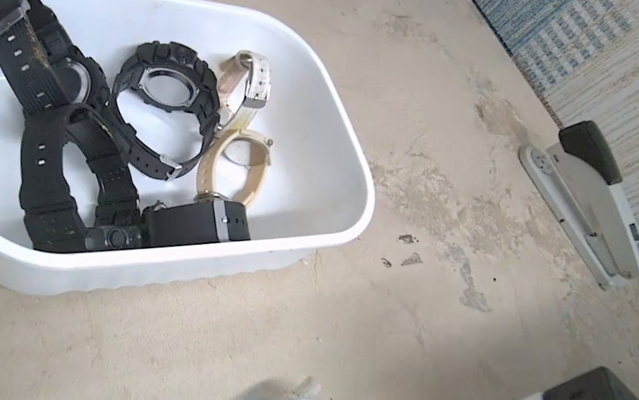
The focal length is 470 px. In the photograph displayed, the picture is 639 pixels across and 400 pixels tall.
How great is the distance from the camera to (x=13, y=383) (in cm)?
18.6

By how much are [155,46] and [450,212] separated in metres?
0.295

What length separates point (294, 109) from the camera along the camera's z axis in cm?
37.0

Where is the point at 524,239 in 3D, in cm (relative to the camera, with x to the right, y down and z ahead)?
(17.8, 3.9, 51.8)

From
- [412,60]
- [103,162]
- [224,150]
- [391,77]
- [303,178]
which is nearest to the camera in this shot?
[103,162]

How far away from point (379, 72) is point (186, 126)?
251 millimetres

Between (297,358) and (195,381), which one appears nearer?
(195,381)

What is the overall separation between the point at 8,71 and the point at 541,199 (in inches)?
20.52

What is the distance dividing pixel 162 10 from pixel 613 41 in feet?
1.904

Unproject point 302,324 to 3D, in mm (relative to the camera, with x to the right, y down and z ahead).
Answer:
(-13, 75, 310)

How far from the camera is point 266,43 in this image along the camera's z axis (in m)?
0.347

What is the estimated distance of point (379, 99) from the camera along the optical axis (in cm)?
49.9

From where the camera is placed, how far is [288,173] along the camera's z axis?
0.369 m

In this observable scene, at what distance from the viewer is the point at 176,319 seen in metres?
0.256

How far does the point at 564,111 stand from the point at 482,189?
0.879ft

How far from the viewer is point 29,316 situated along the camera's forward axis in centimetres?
20.6

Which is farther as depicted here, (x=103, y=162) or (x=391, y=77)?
(x=391, y=77)

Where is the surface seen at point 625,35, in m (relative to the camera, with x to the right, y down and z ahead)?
(0.321, -0.165, 0.688)

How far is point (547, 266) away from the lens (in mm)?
517

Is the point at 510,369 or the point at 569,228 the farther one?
the point at 569,228

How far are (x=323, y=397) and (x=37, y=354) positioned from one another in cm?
17.1

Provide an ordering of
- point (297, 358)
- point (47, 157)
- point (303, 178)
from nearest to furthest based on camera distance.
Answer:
point (47, 157), point (297, 358), point (303, 178)

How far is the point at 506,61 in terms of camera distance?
2.299 feet
